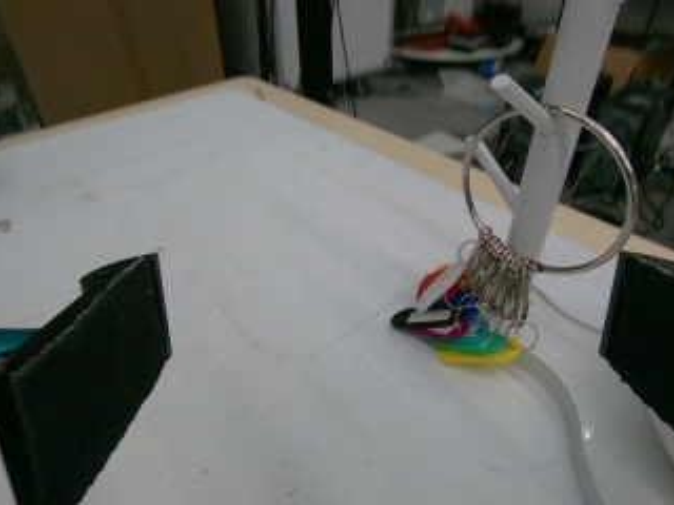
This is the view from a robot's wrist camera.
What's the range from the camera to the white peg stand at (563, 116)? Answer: About 20.4 cm
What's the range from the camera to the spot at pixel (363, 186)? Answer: About 43.3 cm
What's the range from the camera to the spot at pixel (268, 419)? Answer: About 24.1 cm
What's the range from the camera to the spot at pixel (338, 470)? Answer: About 22.2 cm
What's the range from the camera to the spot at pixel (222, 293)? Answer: About 32.0 cm
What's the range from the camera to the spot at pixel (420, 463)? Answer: About 22.4 cm
